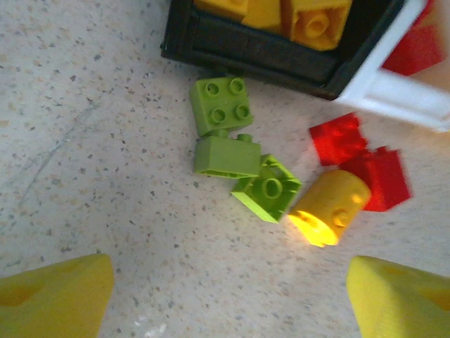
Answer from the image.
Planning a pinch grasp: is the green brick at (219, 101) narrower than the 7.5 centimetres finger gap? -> yes
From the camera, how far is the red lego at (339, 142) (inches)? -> ~7.8 inches
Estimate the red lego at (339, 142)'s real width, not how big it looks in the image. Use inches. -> ~1.3 inches
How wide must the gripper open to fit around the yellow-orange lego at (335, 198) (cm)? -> ~3.5 centimetres
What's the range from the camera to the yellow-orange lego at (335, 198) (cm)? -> ~18.4 centimetres
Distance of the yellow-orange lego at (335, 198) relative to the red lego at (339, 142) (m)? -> ~0.042 metres
